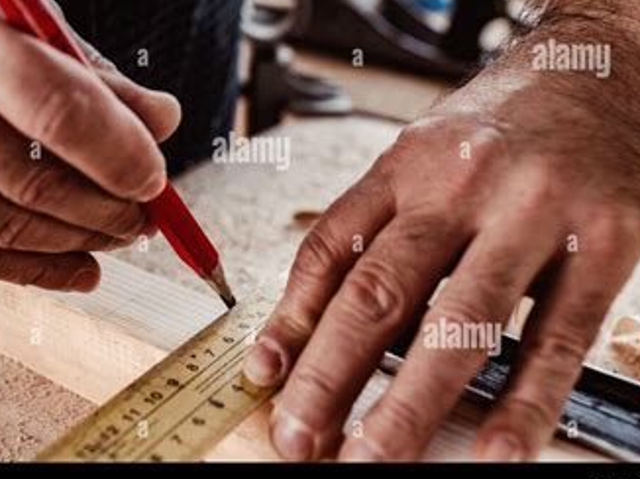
Edge to edge, the yellow metal ruler spans three centimetres.
The estimated depth of the yellow metal ruler from the camera is forty-two centimetres.
